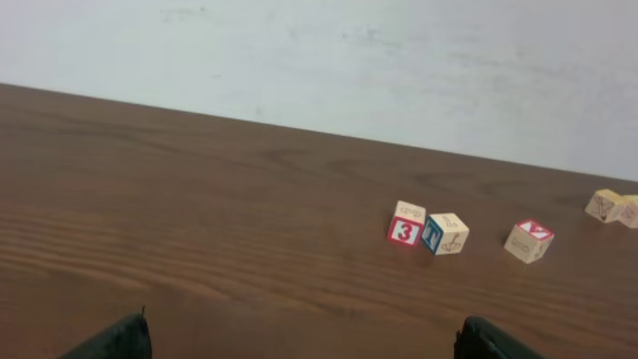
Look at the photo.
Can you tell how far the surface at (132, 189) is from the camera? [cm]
It's roughly 41.3 centimetres from the lens.
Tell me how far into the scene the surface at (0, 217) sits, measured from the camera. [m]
It's 0.342 metres away.
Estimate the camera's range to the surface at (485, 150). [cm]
Roughly 62.9 centimetres.
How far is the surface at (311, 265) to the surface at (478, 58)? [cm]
Just about 38.0 centimetres.
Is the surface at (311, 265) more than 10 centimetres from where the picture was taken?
yes
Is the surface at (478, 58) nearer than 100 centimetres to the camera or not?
yes
